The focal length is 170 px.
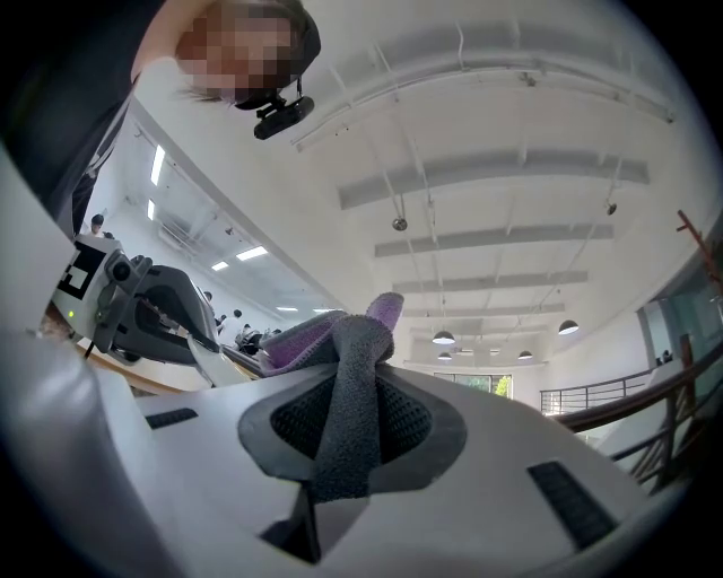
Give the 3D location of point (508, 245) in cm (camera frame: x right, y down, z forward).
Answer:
(300.6, -74.9, 268.1)

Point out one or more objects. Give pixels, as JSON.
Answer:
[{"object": "grey strip", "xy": [346, 405]}]

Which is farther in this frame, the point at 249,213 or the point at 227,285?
the point at 227,285

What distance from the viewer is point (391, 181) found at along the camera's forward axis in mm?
2407

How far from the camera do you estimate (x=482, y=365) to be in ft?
17.534

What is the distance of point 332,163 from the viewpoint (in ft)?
7.479

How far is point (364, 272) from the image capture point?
3.796 m

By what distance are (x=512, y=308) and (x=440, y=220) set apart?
426.0 centimetres

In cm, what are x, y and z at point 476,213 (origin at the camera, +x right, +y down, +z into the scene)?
(213.2, -124.1, 256.8)

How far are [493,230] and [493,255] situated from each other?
28.03 inches

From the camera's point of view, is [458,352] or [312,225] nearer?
[312,225]

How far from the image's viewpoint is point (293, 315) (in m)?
7.481

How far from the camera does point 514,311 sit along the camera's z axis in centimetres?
431.7

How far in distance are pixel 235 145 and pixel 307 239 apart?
4.791 feet

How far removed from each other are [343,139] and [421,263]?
10.403ft

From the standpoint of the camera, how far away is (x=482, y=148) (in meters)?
1.590

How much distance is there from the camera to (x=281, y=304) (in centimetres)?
757.7

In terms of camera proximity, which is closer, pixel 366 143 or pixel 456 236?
pixel 366 143
